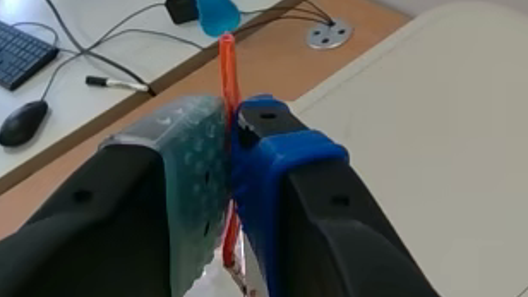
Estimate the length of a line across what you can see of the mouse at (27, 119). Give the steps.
Physical span ≈ 9.6 cm
Edge pixels: (3, 145), (45, 102)
Span in pixels = √((45 − 3)² + (145 − 102)²) = 60 px
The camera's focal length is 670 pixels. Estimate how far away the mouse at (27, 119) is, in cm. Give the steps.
Distance = focal length × physical span ÷ span in pixels = 670 × 9.6 ÷ 60 = 107.2 cm
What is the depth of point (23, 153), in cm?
104.6
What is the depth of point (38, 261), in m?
0.076
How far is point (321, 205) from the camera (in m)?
0.092
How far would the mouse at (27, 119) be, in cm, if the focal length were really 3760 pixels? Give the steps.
Distance = focal length × physical span ÷ span in pixels = 3760 × 9.6 ÷ 60 = 601.6 cm
